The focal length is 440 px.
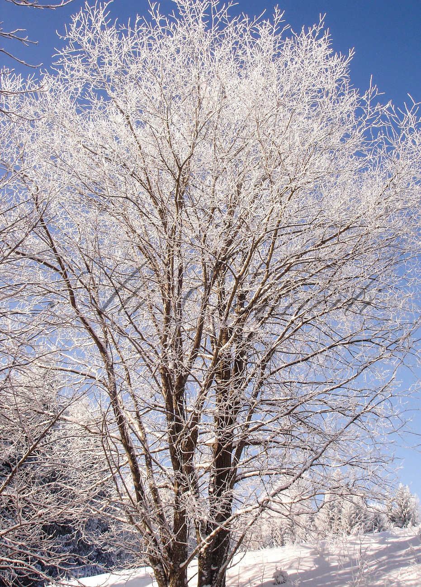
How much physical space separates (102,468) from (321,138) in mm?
5597

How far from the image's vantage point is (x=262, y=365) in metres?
5.65

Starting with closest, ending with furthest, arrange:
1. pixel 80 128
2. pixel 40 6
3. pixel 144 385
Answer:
pixel 40 6 < pixel 144 385 < pixel 80 128

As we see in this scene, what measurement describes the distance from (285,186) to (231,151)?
1.33 m

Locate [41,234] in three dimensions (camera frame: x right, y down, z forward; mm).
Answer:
(-1928, -680, 4977)

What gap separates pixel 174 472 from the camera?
4.76 meters

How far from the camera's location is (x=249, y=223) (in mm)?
5543

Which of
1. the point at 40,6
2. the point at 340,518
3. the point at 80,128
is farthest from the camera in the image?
the point at 340,518

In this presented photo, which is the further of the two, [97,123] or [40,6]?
[97,123]

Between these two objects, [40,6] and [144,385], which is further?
[144,385]

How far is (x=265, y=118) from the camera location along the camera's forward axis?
19.5 feet

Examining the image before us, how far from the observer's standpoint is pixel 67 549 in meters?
18.0

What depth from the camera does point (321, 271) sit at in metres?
6.57

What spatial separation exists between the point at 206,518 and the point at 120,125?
16.2 feet

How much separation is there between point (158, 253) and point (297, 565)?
553 centimetres

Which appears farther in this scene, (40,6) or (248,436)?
(248,436)

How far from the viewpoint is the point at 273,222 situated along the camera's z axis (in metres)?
5.67

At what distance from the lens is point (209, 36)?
18.7 ft

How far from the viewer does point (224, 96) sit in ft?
18.3

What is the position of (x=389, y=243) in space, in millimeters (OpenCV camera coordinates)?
(2778, -784, 6773)

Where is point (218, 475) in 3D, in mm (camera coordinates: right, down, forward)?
(105, 2360, 5633)

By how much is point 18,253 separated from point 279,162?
3.70m

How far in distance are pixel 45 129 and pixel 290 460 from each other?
5.57 metres
